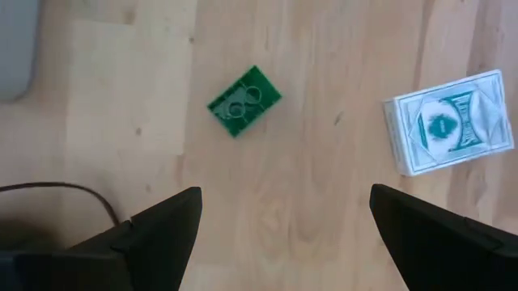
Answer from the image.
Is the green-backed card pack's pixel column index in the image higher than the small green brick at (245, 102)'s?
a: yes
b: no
a
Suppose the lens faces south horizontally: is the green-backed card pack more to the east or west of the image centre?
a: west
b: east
a
